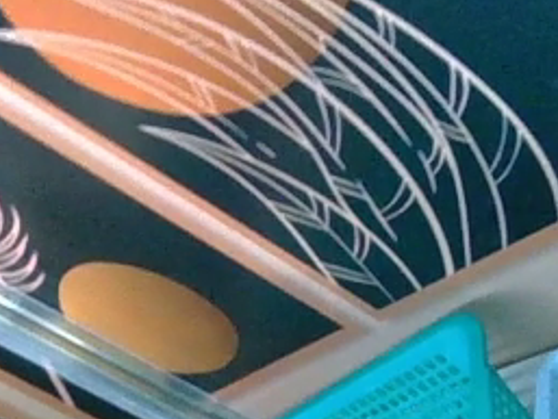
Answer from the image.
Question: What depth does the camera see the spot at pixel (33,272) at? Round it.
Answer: 77 cm

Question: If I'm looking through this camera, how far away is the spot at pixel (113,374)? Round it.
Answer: 84 cm

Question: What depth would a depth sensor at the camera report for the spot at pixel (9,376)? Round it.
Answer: 80 cm

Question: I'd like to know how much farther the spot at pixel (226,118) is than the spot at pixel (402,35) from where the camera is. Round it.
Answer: 8 cm

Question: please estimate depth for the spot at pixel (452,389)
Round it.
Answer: 66 cm

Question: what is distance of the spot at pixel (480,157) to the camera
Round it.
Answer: 55 cm

